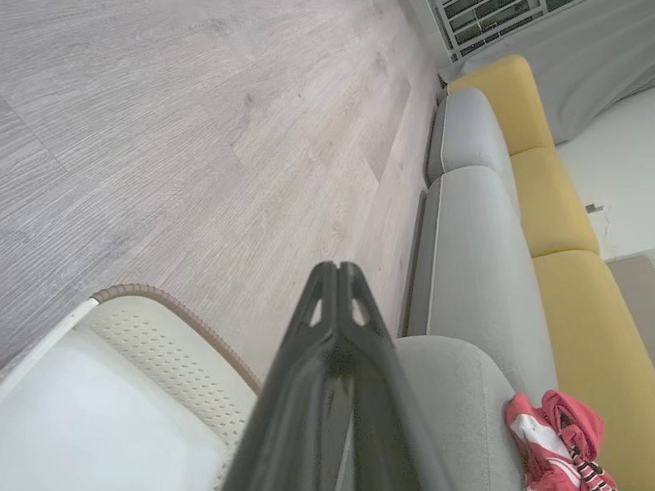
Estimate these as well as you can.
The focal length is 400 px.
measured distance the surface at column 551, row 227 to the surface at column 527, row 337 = 1225 mm
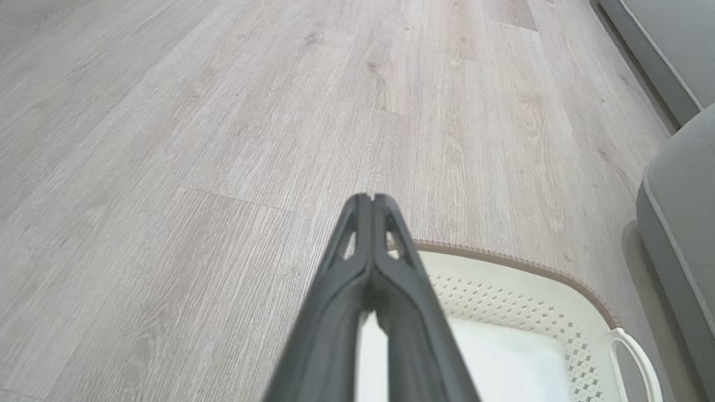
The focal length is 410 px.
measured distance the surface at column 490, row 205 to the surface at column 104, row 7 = 995 mm
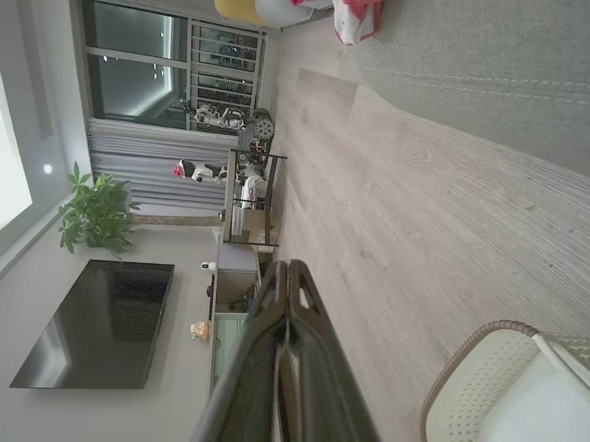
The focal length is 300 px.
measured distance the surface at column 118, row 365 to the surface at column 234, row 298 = 930 mm
